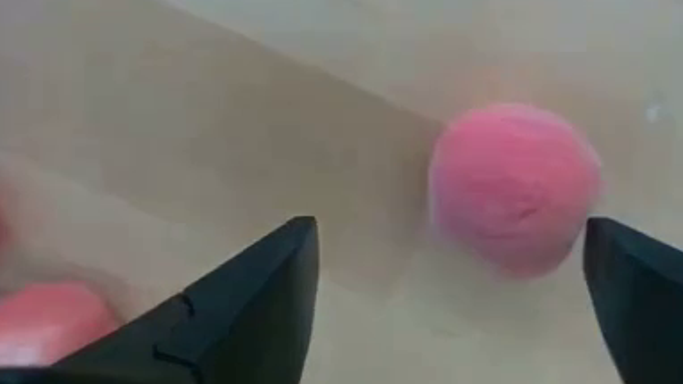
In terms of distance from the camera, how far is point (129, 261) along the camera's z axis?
0.453 feet

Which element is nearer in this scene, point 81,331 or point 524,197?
point 524,197

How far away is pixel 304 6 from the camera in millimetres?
115

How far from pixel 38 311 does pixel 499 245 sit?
0.315 feet

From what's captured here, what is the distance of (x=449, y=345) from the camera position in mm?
137

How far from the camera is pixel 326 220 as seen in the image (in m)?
0.130

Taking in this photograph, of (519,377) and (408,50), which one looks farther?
(519,377)

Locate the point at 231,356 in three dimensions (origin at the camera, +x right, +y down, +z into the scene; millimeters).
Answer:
(-12, 18, 68)

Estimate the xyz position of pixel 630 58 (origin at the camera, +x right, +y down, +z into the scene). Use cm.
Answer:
(5.9, -2.7, 11.1)

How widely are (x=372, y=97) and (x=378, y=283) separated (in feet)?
0.138

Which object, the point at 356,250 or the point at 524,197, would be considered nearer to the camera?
the point at 524,197

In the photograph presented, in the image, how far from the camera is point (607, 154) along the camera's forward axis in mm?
118

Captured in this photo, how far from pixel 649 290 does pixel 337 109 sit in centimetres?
6.8

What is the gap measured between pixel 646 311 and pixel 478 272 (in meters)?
0.049

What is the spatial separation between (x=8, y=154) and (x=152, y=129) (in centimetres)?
3.2

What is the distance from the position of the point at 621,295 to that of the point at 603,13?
0.184 feet

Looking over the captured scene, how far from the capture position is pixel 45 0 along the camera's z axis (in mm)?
121

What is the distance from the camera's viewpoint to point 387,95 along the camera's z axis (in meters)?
0.119

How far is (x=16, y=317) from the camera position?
0.424ft

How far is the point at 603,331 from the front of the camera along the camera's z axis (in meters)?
0.098

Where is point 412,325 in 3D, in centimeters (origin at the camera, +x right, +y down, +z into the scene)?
(1.7, 3.1, 13.6)
